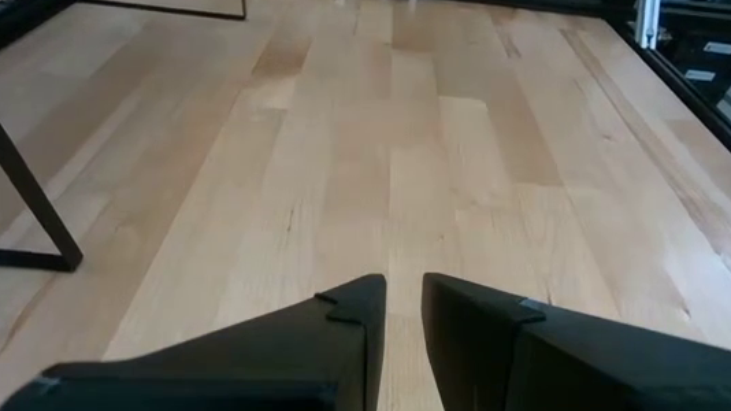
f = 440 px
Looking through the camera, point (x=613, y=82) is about 53 centimetres away.
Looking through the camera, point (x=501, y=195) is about 34 centimetres away.
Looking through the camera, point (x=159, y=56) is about 46 centimetres away.
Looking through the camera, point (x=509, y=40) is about 60 centimetres away.
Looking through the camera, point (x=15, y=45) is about 45 centimetres away.
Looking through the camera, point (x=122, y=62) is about 44 centimetres away.
